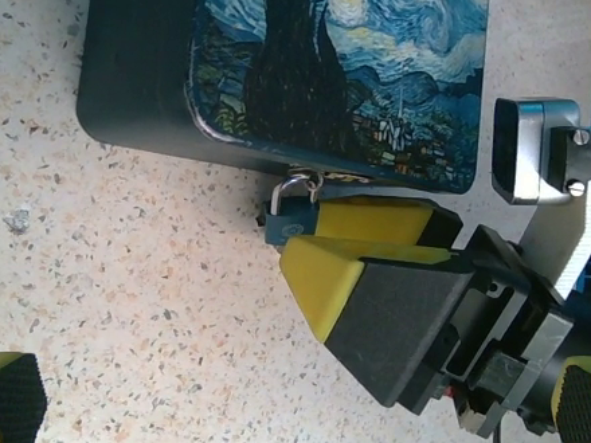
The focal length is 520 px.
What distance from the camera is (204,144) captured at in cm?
15.8

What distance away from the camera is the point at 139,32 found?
0.153 metres

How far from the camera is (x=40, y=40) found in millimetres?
176

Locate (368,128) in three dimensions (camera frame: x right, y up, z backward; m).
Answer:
(0.027, 0.035, -0.192)

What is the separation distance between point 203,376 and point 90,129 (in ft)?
0.394

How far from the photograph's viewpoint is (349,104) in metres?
0.183

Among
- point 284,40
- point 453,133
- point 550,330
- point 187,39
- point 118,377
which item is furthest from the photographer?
point 453,133

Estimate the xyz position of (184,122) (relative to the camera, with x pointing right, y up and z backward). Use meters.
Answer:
(-0.030, 0.027, -0.140)

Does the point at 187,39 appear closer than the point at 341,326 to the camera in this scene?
Yes

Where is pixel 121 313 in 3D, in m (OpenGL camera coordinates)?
(-0.068, -0.036, -0.207)

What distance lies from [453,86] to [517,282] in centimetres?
9.8

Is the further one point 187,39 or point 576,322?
point 576,322

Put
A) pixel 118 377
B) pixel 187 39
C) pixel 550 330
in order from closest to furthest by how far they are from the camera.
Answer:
pixel 187 39, pixel 550 330, pixel 118 377

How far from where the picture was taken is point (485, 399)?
19.5 cm

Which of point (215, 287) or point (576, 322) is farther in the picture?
point (215, 287)

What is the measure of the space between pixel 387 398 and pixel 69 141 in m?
0.148

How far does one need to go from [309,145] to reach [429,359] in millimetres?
89

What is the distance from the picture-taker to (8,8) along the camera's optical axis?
168mm

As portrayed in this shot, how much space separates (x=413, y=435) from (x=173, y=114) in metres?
0.318

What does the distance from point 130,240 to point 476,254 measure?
13.5 cm

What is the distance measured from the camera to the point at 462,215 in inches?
16.33

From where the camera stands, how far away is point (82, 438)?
0.198m

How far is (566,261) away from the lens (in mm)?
200
